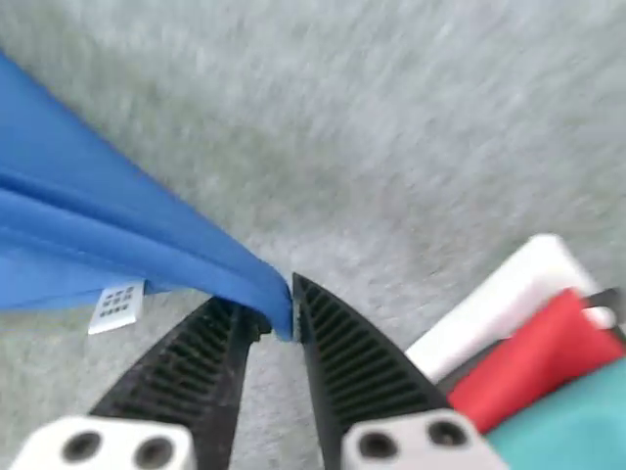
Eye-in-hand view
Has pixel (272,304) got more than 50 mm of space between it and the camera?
yes
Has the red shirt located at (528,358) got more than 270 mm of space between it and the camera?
no
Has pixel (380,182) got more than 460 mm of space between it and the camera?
no
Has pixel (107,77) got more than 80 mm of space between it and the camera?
yes
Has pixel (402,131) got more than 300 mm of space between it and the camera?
no
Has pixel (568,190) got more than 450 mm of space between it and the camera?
no
